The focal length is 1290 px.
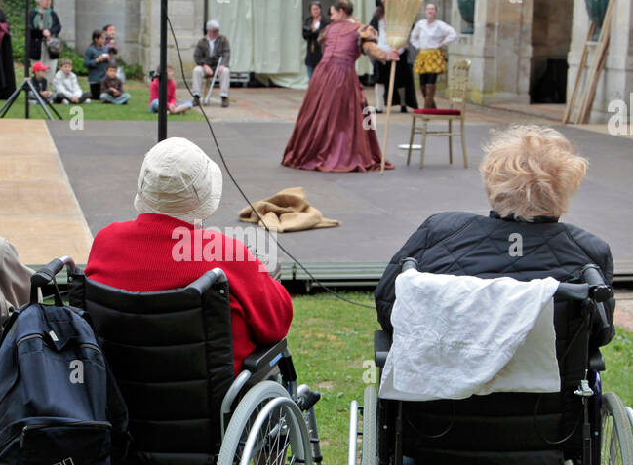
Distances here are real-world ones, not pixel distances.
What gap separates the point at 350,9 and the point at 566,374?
9.01 m

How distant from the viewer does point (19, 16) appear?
22.8m

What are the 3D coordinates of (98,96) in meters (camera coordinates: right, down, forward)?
(-3.10, -1.92, 18.28)

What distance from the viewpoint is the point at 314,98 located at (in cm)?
1177

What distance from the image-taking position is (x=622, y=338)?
20.8ft

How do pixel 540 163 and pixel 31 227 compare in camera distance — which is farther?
pixel 31 227

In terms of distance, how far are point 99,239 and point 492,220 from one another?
3.26 ft

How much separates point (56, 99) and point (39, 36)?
1647 millimetres

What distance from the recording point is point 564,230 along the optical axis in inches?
126

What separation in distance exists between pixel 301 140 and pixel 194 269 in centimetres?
867

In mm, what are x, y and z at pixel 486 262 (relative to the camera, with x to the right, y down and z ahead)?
(409, 74, 3166)

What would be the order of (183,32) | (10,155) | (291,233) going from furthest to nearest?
1. (183,32)
2. (10,155)
3. (291,233)

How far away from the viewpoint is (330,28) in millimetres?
11759

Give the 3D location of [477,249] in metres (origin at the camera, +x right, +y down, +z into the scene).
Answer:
(0.39, 0.04, 3.19)

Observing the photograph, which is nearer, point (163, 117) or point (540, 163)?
point (540, 163)

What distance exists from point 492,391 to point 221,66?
16195mm

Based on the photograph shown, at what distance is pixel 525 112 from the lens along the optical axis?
18.4m

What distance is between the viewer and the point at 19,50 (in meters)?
22.1

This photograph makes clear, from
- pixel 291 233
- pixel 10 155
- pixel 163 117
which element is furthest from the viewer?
pixel 10 155

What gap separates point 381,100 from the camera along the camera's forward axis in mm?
18402

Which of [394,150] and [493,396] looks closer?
[493,396]

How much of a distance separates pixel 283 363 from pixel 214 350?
452mm

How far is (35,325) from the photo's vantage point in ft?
9.50
